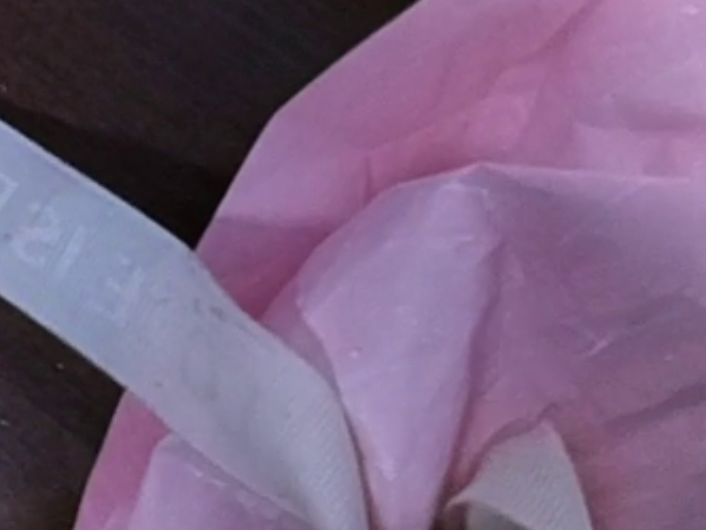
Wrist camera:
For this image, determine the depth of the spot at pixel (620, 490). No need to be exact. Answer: 8 cm
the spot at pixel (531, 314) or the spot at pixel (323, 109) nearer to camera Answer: the spot at pixel (531, 314)
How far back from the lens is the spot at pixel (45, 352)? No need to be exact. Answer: 13 cm
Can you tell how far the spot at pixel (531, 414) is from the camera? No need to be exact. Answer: 9 cm
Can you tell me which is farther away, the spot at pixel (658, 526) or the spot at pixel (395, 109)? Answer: the spot at pixel (395, 109)
